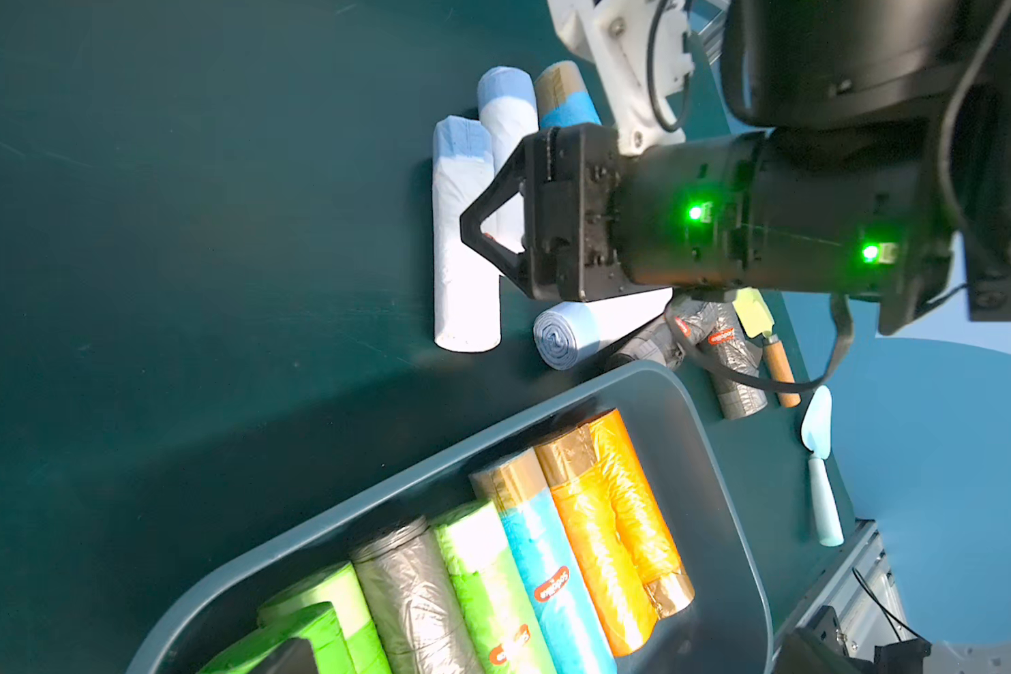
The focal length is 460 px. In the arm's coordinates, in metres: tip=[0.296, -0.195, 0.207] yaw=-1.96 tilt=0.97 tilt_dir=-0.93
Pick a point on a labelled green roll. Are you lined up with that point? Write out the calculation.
Labelled green roll: pixel (334, 585)
Spot straight below the gripper: (344, 589)
Gap right in the image ~ -0.004 m
Gap up in the image ~ 0.003 m
Image right, in the arm's axes = (cos(yaw), sin(yaw)) = (cos(-1.96), sin(-1.96)) = (-0.379, -0.925)
Image up, in the arm's axes = (-sin(yaw), cos(yaw)) = (0.925, -0.379)
Move = gap right * image right + gap up * image up = -0.004 * (-0.379, -0.925) + 0.003 * (0.925, -0.379) = (0.004, 0.003) m
Goal = tip + move = (0.296, -0.195) + (0.004, 0.003) = (0.300, -0.192) m
Distance to move = sqrt(0.004**2 + 0.003**2) = 0.005 m
Lined up (within 0.02 m)? 0.005 < 0.02, so yes
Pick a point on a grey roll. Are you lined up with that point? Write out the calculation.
Grey roll: pixel (411, 599)
Spot straight below the gripper: (344, 589)
Gap right in the image ~ 0.030 m
Gap up in the image ~ -0.004 m
Image right, in the arm's axes = (cos(yaw), sin(yaw)) = (cos(-1.96), sin(-1.96)) = (-0.379, -0.925)
Image up, in the arm's axes = (-sin(yaw), cos(yaw)) = (0.925, -0.379)
Move = gap right * image right + gap up * image up = 0.030 * (-0.379, -0.925) + (-0.004) * (0.925, -0.379) = (-0.015, -0.026) m
Goal = tip + move = (0.296, -0.195) + (-0.015, -0.026) = (0.281, -0.221) m
Distance to move = sqrt((-0.015)**2 + (-0.026)**2) = 0.030 m
Lined up (within 0.02 m)? 0.030 >= 0.02, so no
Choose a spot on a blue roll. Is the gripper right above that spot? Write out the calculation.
Blue roll: pixel (511, 482)
Spot straight below the gripper: (344, 589)
Gap right in the image ~ 0.087 m
Gap up in the image ~ 0.051 m
Image right, in the arm's axes = (cos(yaw), sin(yaw)) = (cos(-1.96), sin(-1.96)) = (-0.379, -0.925)
Image up, in the arm's axes = (-sin(yaw), cos(yaw)) = (0.925, -0.379)
Move = gap right * image right + gap up * image up = 0.087 * (-0.379, -0.925) + 0.051 * (0.925, -0.379) = (0.014, -0.100) m
Goal = tip + move = (0.296, -0.195) + (0.014, -0.100) = (0.310, -0.295) m
Distance to move = sqrt(0.014**2 + (-0.100)**2) = 0.101 m
Lined up (within 0.02 m)? 0.101 >= 0.02, so no
